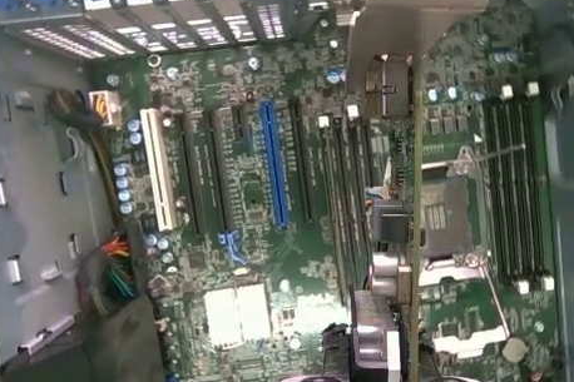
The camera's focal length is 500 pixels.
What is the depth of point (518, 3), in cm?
36.8
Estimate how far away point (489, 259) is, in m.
0.382
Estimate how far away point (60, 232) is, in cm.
28.8
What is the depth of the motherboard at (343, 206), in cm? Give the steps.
Actual size ~ 31.6 cm
Opposite edges: (126, 222), (546, 192)
Size in pixels = sqrt((546 - 126)**2 + (222 - 192)**2) = 421 px
Depth = focal length * actual size / size in pixels = 500 * 31.6 / 421 = 37.5 cm
